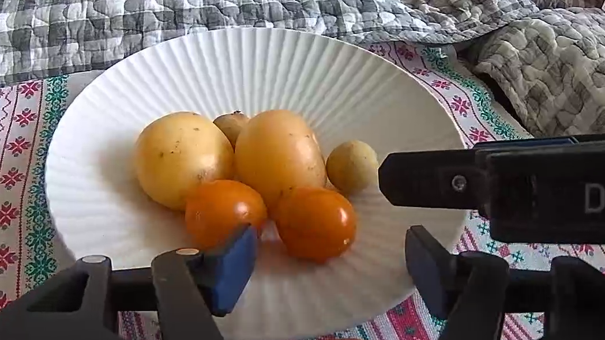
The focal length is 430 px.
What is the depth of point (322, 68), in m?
0.28
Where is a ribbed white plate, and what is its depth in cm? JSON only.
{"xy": [372, 69], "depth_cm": 27.1}
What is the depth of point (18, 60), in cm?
25.4
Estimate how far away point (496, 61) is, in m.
0.33
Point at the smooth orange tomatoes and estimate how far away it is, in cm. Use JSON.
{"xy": [315, 221], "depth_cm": 16.8}
